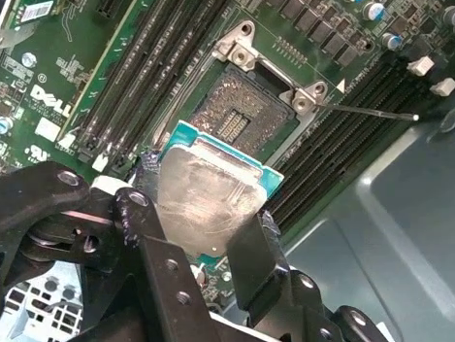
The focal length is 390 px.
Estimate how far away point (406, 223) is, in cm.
21.1
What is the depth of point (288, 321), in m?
0.10
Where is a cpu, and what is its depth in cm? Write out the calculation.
Location: (207, 194)
Edge pixels: (159, 172), (246, 220)
Apparent size = √((246 - 159)² + (220 - 172)²) = 99 px
True size ≈ 3.9 cm
Depth = focal length × true size / apparent size = 390 × 3.9 / 99 = 15.4 cm
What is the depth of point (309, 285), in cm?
11.9
